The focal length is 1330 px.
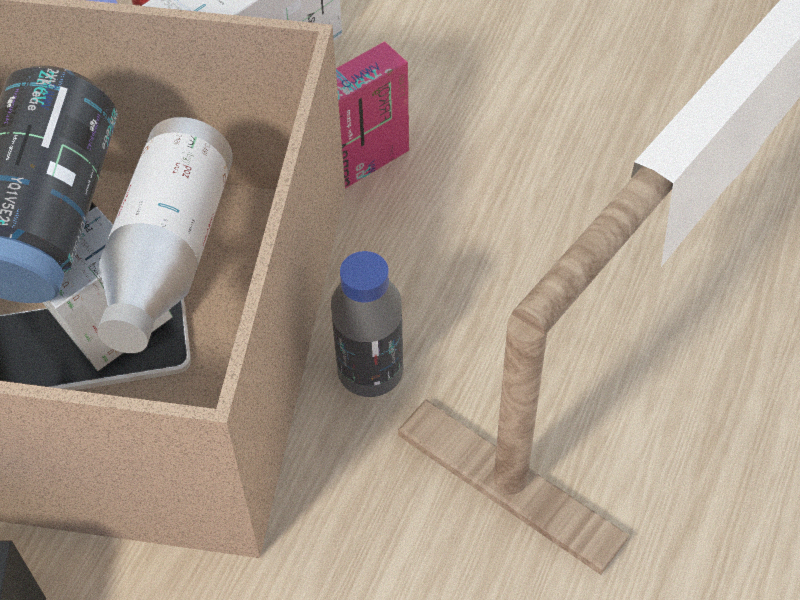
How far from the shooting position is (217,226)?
3.223ft

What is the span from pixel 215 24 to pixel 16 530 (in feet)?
1.149

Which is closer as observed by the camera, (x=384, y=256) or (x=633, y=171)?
(x=633, y=171)

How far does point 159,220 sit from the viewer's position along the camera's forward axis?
801 millimetres

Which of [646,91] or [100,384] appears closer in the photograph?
[100,384]

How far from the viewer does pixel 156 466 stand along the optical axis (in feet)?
2.459

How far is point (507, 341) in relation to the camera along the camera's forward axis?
0.712 m

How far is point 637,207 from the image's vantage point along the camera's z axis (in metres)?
0.737

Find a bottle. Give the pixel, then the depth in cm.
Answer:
[161,229], 79.8 cm

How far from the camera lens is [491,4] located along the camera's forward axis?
44.03 inches

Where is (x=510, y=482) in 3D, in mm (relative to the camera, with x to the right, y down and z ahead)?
(69, 114, 829)

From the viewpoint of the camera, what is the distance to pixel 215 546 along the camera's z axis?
2.720 feet

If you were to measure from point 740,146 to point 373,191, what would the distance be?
0.967 ft

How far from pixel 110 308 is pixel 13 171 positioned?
10.7 centimetres

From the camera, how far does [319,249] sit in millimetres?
918

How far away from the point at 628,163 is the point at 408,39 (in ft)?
0.709

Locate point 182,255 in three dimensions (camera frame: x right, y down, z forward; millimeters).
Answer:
(-131, -27, 799)

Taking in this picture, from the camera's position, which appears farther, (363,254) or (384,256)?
(384,256)
